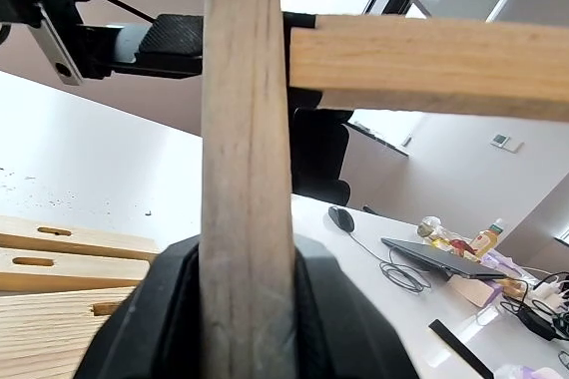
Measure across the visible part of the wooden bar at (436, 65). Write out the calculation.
Actual size ≈ 3.1 cm
Endpoints: (434, 111), (439, 19)
Size in pixels = √((439 - 434)² + (111 - 19)²) = 92 px
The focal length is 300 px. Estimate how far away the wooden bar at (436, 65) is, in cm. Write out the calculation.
Depth = focal length × actual size / size in pixels = 300 × 3.1 / 92 = 10.1 cm
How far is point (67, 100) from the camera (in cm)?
67.2
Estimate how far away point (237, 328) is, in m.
0.073
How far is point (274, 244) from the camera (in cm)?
7.7
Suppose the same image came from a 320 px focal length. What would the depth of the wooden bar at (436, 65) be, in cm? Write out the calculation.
Depth = focal length × actual size / size in pixels = 320 × 3.1 / 92 = 10.8 cm
